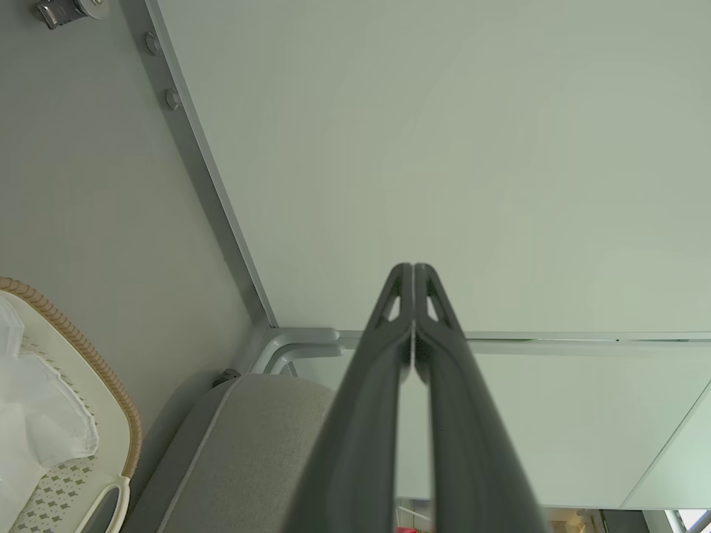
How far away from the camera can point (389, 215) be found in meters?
0.739

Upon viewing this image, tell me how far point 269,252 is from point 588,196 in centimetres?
66.3

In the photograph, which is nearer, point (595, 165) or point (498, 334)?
point (595, 165)

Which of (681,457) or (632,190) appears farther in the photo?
(681,457)

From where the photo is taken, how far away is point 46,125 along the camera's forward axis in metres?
0.540

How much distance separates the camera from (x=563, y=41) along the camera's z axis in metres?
0.529

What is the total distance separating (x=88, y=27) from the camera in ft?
2.003

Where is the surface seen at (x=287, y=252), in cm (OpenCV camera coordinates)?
(-14.7, -3.0, 82.5)

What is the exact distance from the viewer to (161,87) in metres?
0.752

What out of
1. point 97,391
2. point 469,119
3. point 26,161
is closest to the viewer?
point 97,391

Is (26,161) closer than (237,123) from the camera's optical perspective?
Yes

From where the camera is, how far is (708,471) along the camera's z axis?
875 millimetres

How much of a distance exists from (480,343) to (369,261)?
0.333 meters

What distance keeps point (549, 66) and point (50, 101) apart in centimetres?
74.6

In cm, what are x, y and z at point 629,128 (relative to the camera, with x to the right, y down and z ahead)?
(46.4, -23.8, 55.6)

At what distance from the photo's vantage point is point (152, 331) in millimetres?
695

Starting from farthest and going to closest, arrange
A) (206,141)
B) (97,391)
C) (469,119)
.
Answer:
(206,141), (469,119), (97,391)

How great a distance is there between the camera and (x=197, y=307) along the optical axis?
0.824 metres

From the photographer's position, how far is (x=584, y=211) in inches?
25.14

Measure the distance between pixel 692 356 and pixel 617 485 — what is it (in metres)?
0.545

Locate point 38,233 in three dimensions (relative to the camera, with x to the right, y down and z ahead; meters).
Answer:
(-0.421, -0.044, 0.519)

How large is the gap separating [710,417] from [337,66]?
3.989 feet

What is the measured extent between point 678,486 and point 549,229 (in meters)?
1.016
